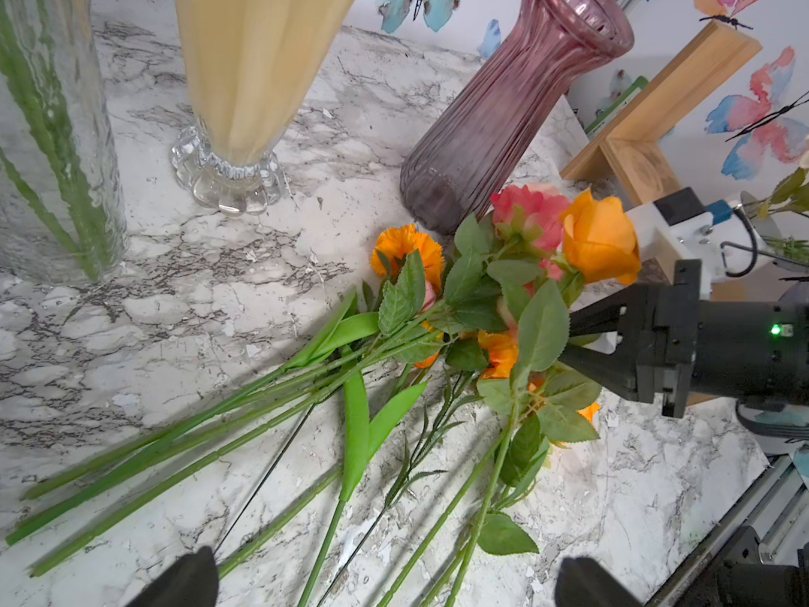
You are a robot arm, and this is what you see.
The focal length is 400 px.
On which side of the orange rose @ (601, 245), left or right as the camera sees it, should a brace go so it doesn't tip when the gripper pushes it sideways?
right
Would pushing the orange rose @ (601, 245) toward the gripper mean moving it rightward in the camera's view?
no
